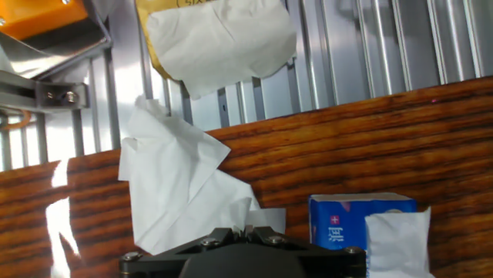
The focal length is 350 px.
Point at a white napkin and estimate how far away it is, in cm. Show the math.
Pixel: (223, 41)
Opposite edges: (159, 61), (290, 19)
Apparent size = sqrt((290 - 159)^2 + (61 - 19)^2) = 138 px
True size ≈ 12.8 cm
Distance = focal length * true size / apparent size = 350 * 12.8 / 138 = 32.5 cm
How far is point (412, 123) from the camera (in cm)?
37.3
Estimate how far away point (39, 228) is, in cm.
37.0
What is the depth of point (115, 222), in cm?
36.9
